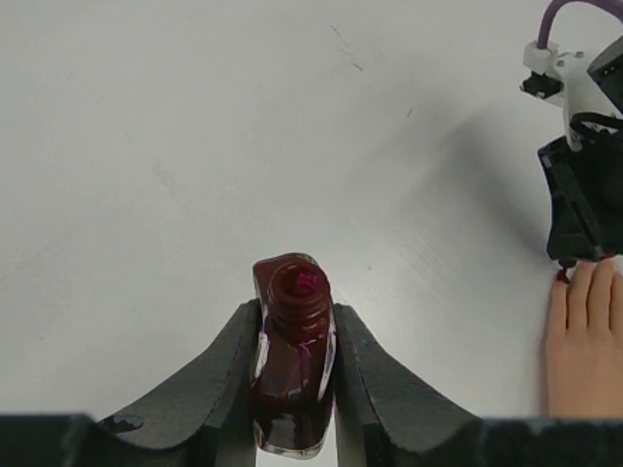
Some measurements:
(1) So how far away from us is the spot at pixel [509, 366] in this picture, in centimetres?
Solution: ~49.5 cm.
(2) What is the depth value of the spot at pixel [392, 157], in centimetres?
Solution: ~52.8 cm.
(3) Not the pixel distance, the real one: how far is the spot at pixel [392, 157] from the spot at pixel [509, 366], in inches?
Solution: ~8.5 in.
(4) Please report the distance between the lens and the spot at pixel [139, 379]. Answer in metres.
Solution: ~0.435 m.
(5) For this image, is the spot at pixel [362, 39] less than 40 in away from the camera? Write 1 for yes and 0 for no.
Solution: 1
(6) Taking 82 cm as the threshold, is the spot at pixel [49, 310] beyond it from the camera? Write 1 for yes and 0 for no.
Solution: 0
